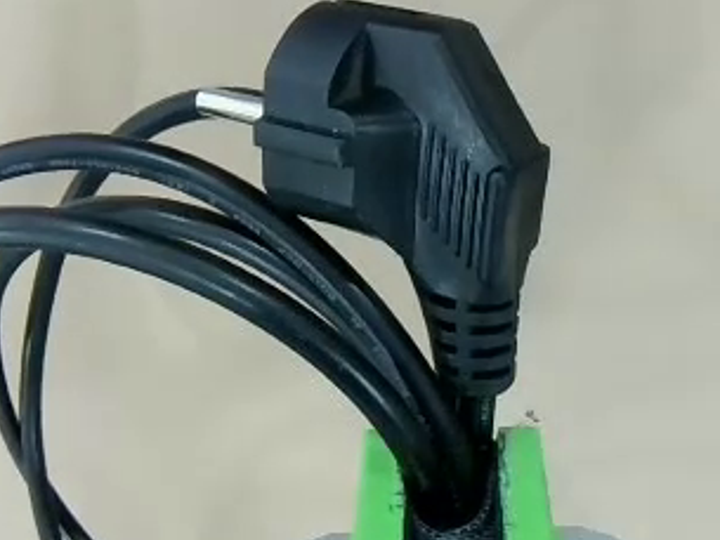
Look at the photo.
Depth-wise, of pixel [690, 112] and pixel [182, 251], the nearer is pixel [182, 251].
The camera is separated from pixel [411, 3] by 12.1 in.
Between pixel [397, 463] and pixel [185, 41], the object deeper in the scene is pixel [185, 41].
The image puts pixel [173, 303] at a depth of 13.0 in.
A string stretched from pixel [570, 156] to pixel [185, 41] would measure 6.0 in.
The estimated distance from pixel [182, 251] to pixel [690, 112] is 9.1 in.
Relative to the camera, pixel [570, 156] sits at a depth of 12.1 in.
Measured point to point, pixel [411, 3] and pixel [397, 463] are 8.5 in apart.
